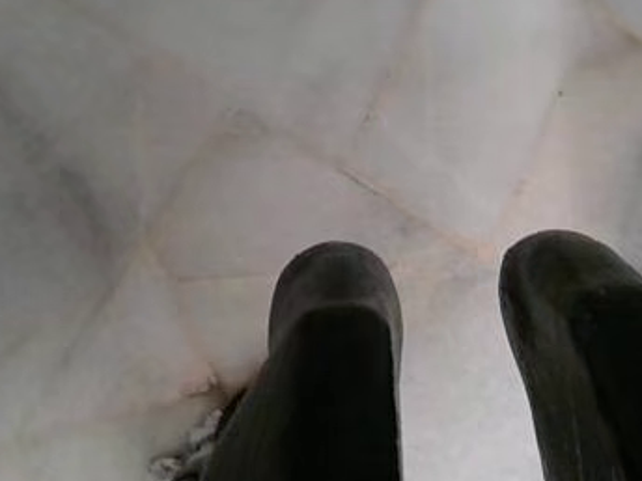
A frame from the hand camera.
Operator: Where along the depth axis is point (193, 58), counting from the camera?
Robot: 0.665 m.
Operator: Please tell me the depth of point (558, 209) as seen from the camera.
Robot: 0.670 m.
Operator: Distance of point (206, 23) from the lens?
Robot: 0.667 m.
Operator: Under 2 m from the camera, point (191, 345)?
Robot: Yes.
